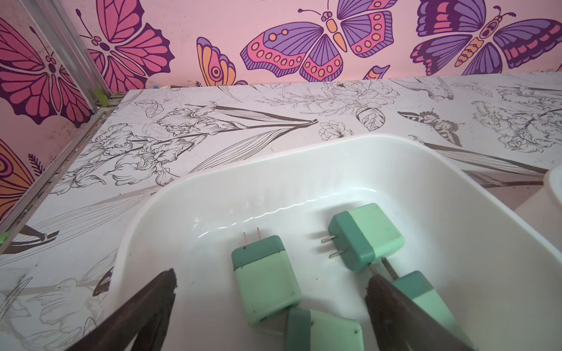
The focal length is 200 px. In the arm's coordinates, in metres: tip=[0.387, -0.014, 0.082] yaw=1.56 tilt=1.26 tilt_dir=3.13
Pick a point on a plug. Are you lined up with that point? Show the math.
Plug: at (317, 330)
Spot straight below the gripper: (272, 310)
Offset right in the picture: about 0.027 m
Offset up in the picture: about -0.011 m
Picture right, in the arm's axes = (cos(yaw), sin(yaw)) = (cos(1.56), sin(1.56)) = (0.011, 1.000)
Picture up, in the arm's axes = (-sin(yaw), cos(yaw)) = (-1.000, 0.011)
Move = offset right * picture right + offset up * picture up = 0.027 * (0.011, 1.000) + (-0.011) * (-1.000, 0.011) = (0.011, 0.027) m
Goal = tip + move = (0.387, -0.014) + (0.011, 0.027) = (0.398, 0.013) m
Length of the move = sqrt(0.011^2 + 0.027^2) = 0.029 m
Lined up (within 0.02 m)? 0.029 >= 0.02, so no
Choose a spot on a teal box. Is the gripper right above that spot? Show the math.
Teal box: at (266, 279)
Spot straight below the gripper: (272, 310)
Offset right in the picture: about -0.004 m
Offset up in the picture: about 0.017 m
Picture right, in the arm's axes = (cos(yaw), sin(yaw)) = (cos(1.56), sin(1.56)) = (0.011, 1.000)
Picture up, in the arm's axes = (-sin(yaw), cos(yaw)) = (-1.000, 0.011)
Move = offset right * picture right + offset up * picture up = -0.004 * (0.011, 1.000) + 0.017 * (-1.000, 0.011) = (-0.017, -0.004) m
Goal = tip + move = (0.387, -0.014) + (-0.017, -0.004) = (0.370, -0.018) m
Length of the move = sqrt((-0.017)^2 + (-0.004)^2) = 0.017 m
Lined up (within 0.02 m)? 0.017 < 0.02, so yes
